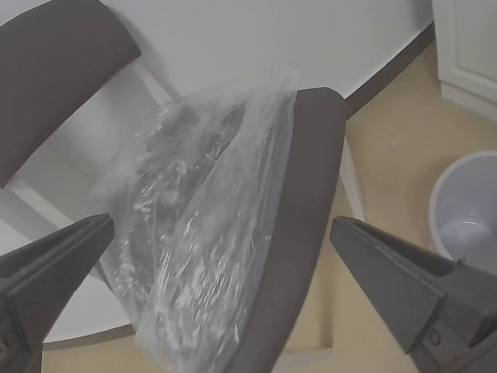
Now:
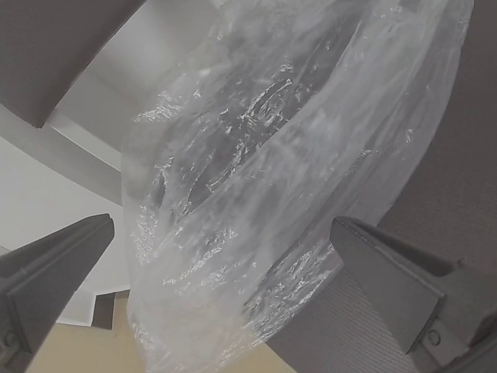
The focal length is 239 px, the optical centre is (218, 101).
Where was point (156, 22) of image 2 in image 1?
[103, 101]
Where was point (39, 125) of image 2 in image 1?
[1, 186]
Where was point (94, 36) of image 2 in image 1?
[53, 121]
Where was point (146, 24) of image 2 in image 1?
[94, 102]
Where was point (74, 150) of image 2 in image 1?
[24, 207]
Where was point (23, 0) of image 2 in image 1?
out of view
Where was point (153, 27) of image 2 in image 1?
[100, 105]
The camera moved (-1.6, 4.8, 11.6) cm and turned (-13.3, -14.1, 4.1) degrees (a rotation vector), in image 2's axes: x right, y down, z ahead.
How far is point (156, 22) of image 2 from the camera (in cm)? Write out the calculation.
Same point in image 1: (103, 101)
Lens distortion: too large to triangulate
Depth ≈ 48.4 cm
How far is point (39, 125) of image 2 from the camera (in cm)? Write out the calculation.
Same point in image 1: (1, 186)
Lens distortion: too large to triangulate
Depth ≈ 27.4 cm
